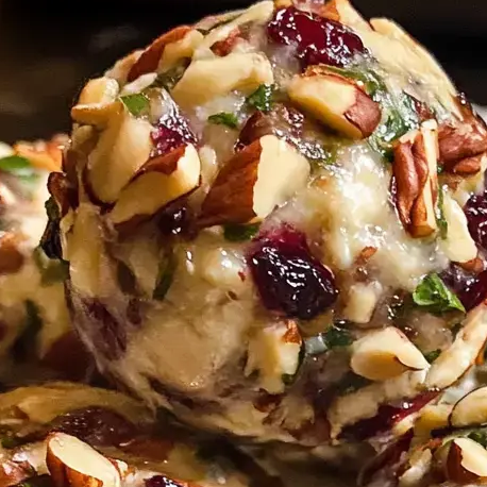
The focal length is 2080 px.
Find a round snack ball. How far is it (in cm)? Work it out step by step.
Pixel: (284, 221)
Edges: (85, 88), (476, 355)
Size in the image = sqrt((476 - 85)**2 + (355 - 88)**2) = 473 px
Real size ~ 4.6 cm
Depth = focal length * real size / size in the image = 2080 * 4.6 / 473 = 20.2 cm
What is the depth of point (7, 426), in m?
0.21
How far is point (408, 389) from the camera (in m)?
0.21
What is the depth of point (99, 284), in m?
0.20
